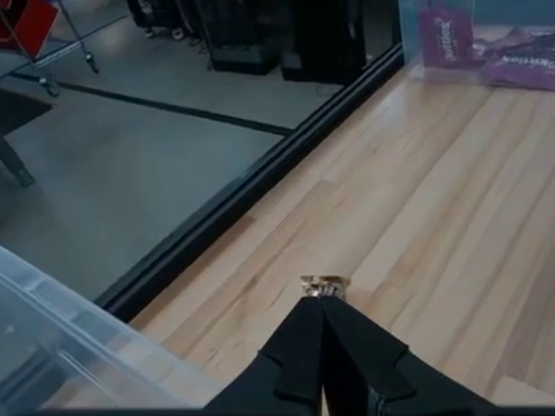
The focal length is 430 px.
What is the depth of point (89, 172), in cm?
235.1
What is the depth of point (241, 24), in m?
2.679
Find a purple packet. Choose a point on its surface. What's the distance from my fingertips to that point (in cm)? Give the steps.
Where the fingertips would meet: pixel (315, 317), depth ≈ 11.0 cm
Purple packet: pixel (445, 24), depth ≈ 47.6 cm
Ahead = object depth − fingertip depth = 47.6 − 11.0 = 36.6 cm
Right of the fingertips ≈ 18.0 cm
Down from the fingertips ≈ -26.2 cm
Distance = √(ahead² + right² + down²) = √(36.6² + 18.0² + (-26.2)²) = 48.5 cm
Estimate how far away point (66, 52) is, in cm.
382.9
